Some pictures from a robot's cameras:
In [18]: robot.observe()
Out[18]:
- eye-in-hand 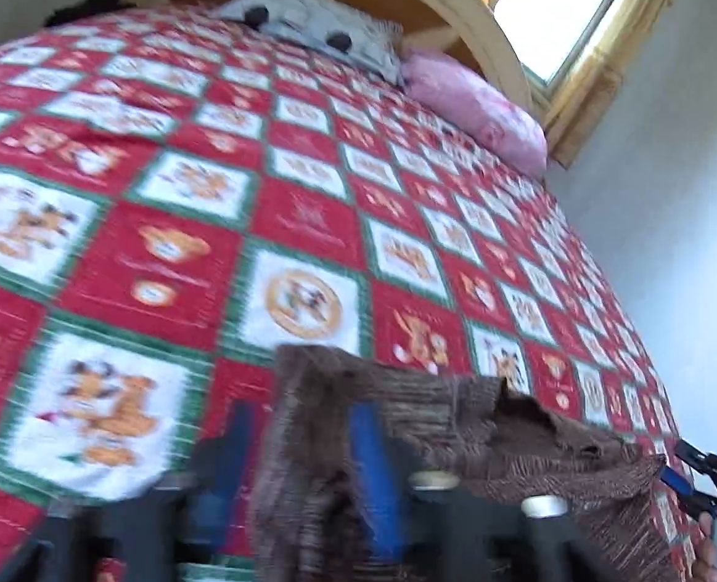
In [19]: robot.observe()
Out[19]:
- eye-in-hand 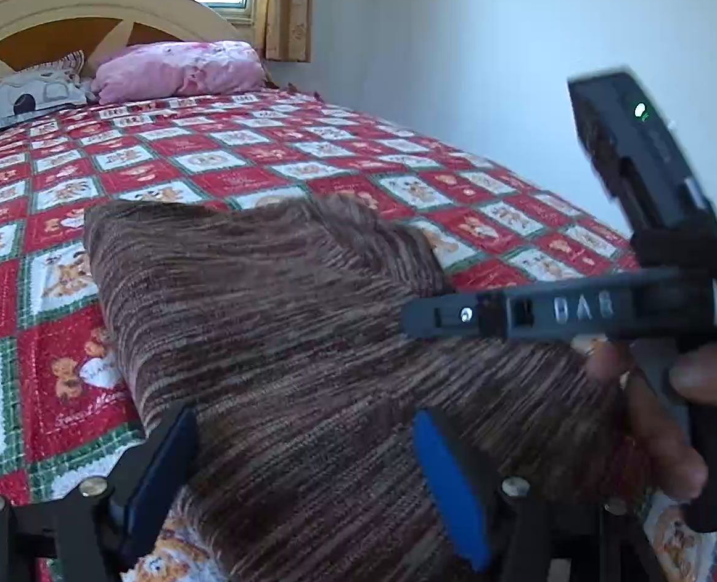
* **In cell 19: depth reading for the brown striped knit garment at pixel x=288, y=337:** 16 cm
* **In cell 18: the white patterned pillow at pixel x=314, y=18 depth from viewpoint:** 94 cm
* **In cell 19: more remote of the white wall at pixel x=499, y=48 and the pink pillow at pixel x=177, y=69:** the white wall
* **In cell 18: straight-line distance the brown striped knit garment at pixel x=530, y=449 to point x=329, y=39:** 116 cm
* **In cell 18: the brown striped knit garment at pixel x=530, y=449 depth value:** 25 cm
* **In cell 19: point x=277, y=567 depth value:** 8 cm
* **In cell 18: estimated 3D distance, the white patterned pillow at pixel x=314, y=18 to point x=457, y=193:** 82 cm
